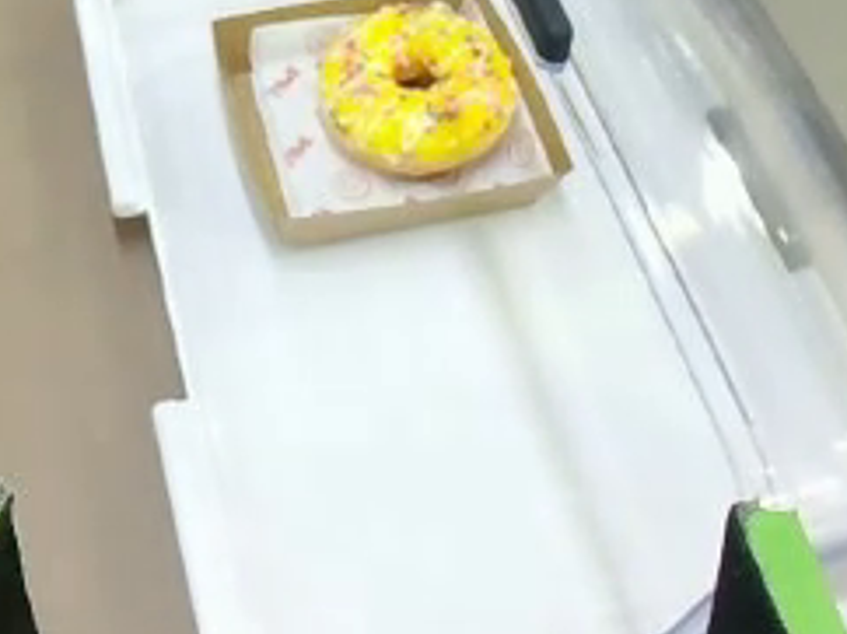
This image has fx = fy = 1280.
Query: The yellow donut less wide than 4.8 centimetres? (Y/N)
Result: N
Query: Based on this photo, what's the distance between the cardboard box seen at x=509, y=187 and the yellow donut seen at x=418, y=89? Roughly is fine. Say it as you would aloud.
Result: seven centimetres
